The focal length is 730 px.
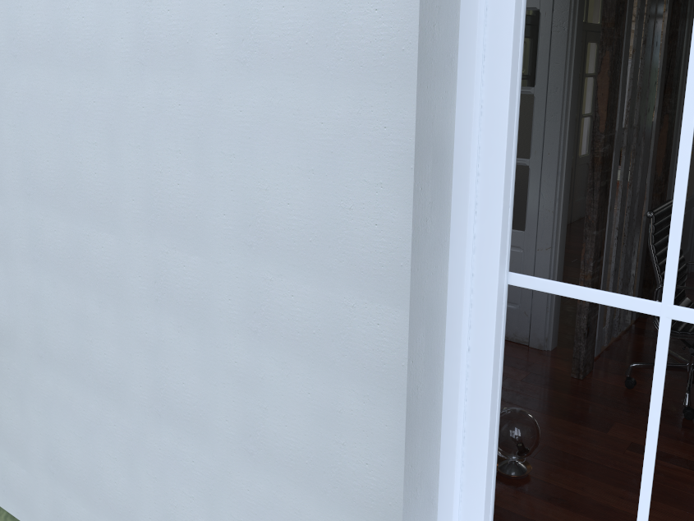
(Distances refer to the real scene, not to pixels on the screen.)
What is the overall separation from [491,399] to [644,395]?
3011 mm

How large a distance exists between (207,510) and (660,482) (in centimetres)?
205

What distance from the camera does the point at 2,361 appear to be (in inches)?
109

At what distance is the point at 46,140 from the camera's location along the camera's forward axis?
2285 millimetres

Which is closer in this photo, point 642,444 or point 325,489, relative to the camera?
point 325,489

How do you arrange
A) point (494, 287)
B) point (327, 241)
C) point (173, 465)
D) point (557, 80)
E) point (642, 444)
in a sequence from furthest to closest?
point (557, 80) → point (642, 444) → point (173, 465) → point (327, 241) → point (494, 287)

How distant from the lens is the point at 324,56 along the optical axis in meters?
1.55

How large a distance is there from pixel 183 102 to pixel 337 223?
561 mm

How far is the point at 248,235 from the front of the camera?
1812 mm

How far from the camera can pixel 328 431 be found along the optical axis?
1.78 meters

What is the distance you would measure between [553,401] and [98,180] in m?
2.72

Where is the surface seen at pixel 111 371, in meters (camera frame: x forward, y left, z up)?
(2.32, 0.74, -0.34)

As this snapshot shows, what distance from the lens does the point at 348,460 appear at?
69.3 inches

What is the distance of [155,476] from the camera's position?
228 cm

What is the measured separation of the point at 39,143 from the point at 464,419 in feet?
5.45

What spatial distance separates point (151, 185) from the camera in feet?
6.58

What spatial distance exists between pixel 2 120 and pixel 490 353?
190 cm

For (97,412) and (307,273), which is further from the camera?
(97,412)

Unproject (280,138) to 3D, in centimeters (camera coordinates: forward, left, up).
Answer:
(168, 15, 28)

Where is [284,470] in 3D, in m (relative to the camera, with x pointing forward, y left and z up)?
(1.91, 0.16, -0.54)

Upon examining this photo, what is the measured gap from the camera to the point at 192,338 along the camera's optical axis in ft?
6.68

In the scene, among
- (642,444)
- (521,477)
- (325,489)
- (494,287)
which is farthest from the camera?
(642,444)

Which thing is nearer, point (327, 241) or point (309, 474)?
point (327, 241)
